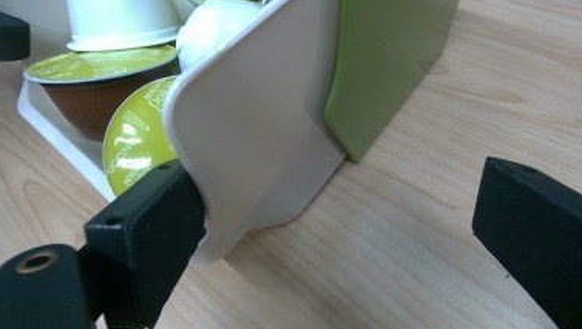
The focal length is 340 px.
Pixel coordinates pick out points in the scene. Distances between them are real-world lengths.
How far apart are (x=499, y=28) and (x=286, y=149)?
229mm

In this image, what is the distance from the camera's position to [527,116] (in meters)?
0.19

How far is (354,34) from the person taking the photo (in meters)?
0.10

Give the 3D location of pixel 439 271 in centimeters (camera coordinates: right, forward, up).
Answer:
(6.7, 15.0, -4.8)

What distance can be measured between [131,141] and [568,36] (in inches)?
11.54

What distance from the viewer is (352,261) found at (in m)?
0.16

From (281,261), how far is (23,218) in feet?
0.47

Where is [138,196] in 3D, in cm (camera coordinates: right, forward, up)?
(-3.2, 7.3, -0.7)

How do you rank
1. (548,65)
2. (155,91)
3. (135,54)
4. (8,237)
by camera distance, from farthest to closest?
(548,65) → (8,237) → (135,54) → (155,91)

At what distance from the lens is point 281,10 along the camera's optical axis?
2.86 inches

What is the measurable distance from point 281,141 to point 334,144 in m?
0.06

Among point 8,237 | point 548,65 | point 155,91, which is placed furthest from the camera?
point 548,65

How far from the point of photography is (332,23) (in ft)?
0.29

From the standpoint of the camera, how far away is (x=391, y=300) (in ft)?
0.48

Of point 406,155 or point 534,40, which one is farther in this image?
point 534,40

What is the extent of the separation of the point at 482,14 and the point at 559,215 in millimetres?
249

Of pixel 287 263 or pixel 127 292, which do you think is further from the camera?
pixel 287 263

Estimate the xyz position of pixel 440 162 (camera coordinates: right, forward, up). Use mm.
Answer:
(83, 182, 1)

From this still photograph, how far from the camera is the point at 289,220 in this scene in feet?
0.54

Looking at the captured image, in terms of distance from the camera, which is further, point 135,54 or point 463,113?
point 463,113

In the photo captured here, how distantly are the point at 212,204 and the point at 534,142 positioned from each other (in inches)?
7.28

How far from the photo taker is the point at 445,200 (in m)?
0.17

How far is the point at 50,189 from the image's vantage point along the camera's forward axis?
19.8cm
